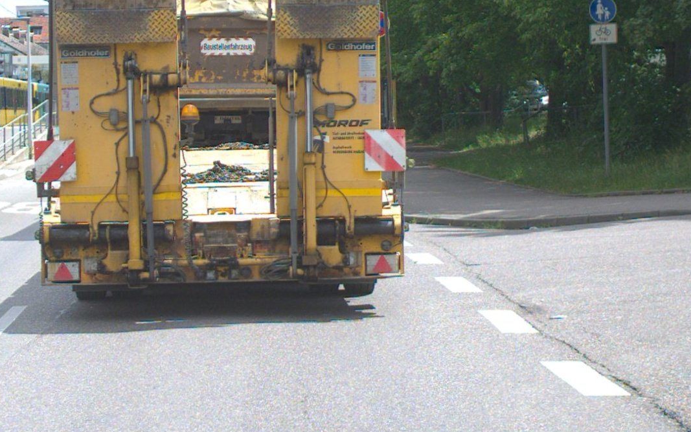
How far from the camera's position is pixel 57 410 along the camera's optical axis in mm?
11048

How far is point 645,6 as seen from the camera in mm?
37737

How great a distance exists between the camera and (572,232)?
24581 millimetres

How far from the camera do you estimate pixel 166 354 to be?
527 inches

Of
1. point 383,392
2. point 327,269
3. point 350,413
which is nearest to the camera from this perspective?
point 350,413

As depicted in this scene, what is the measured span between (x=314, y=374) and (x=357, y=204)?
267cm

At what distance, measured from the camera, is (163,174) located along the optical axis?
14.8 m

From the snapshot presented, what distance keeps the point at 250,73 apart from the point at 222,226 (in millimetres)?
11014

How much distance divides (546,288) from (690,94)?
30008mm

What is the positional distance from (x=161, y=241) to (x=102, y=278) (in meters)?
0.52

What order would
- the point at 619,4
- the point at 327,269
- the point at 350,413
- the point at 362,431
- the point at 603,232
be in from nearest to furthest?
the point at 362,431 → the point at 350,413 → the point at 327,269 → the point at 603,232 → the point at 619,4

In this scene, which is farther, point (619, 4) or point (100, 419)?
point (619, 4)

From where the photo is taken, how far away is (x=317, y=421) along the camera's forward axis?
10.6 meters

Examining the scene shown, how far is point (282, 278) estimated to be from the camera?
593 inches

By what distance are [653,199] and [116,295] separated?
14.8m

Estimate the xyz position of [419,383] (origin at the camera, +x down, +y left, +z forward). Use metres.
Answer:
(0.90, -0.40, 12.08)

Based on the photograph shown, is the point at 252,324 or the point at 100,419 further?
the point at 252,324

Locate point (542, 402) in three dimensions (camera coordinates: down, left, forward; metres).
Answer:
(0.93, -0.99, 11.28)

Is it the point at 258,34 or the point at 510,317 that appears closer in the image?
the point at 510,317

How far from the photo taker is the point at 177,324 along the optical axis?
50.0 ft

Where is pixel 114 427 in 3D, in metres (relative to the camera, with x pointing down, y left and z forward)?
(0.99, 1.09, 10.45)

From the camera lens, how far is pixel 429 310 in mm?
16093

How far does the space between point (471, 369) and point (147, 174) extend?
3110 mm
